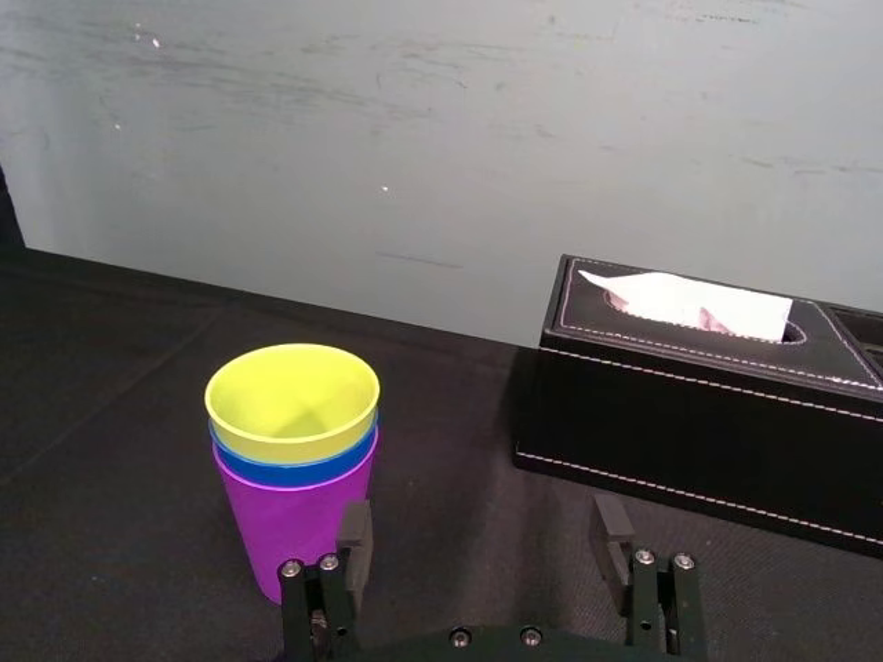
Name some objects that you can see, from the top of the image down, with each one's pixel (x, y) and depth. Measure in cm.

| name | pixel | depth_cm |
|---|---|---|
| white tissue | [658, 297] | 32.7 |
| yellow cup | [295, 402] | 24.1 |
| black leather tissue box | [787, 436] | 27.5 |
| blue cup | [269, 475] | 19.0 |
| purple cup | [276, 524] | 20.3 |

